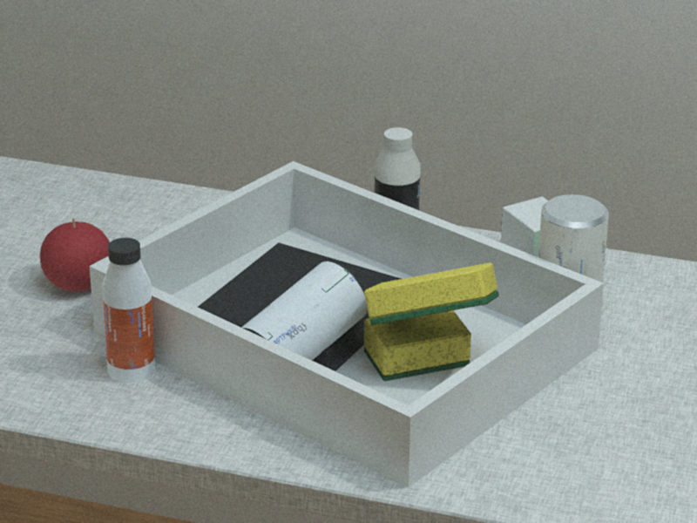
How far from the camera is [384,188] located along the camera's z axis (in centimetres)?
202.4

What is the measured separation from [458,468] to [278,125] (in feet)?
2.907

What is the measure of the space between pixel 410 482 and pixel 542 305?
29.2 cm

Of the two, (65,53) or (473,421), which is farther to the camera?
(65,53)

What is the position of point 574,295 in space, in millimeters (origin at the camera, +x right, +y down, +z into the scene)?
(216, 32, 1815)

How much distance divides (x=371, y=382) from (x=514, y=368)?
14.5 cm

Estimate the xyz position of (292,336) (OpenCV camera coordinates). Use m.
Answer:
(-0.052, 0.070, 1.764)

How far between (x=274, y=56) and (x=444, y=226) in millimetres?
585

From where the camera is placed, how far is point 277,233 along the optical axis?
2057 millimetres

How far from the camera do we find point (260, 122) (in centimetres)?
248.9

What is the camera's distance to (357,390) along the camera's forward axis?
5.478ft

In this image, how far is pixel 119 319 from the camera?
1780mm

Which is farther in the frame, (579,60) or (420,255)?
(579,60)

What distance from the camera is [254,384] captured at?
1.759 meters

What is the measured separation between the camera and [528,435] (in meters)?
1.743

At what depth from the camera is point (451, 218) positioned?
8.109ft

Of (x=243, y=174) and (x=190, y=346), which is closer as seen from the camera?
(x=190, y=346)
